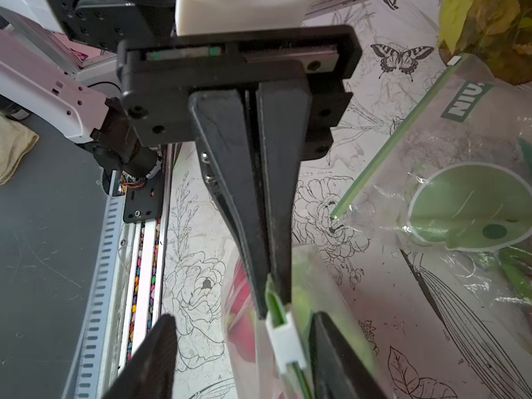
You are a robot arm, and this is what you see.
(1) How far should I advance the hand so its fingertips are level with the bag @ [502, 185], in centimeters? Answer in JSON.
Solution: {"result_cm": 19}
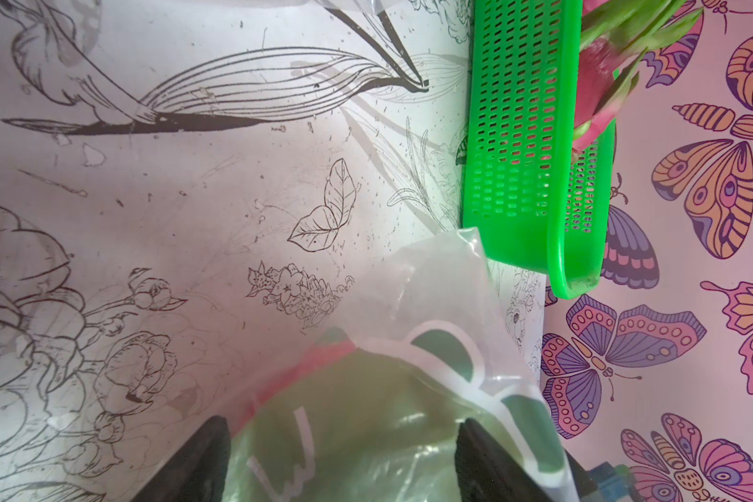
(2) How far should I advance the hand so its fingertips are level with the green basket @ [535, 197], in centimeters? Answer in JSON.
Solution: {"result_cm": 19}
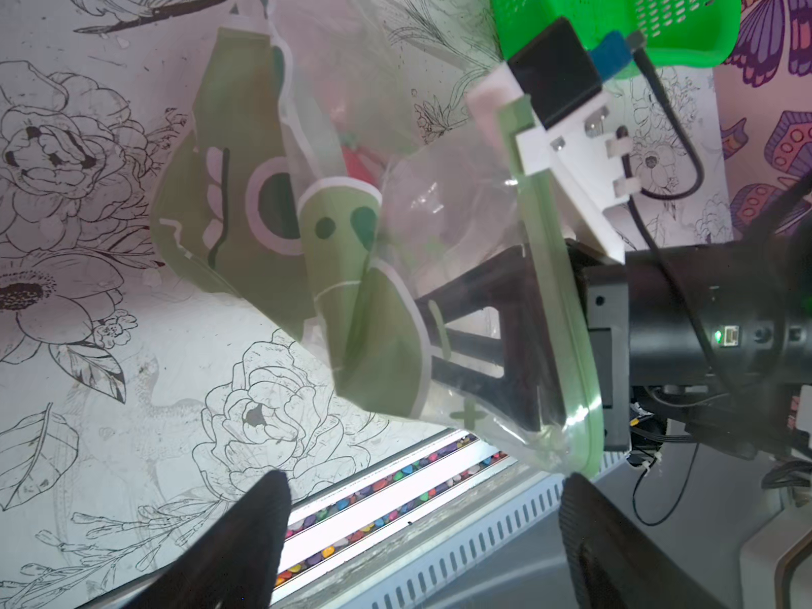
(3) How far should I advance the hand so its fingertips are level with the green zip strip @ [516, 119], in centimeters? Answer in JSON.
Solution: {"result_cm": 8}
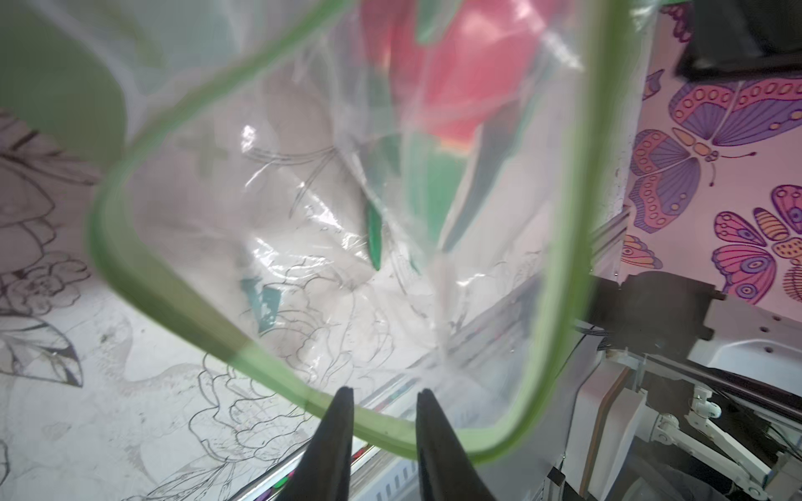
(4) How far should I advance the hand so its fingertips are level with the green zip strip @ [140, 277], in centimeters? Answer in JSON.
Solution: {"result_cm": 5}
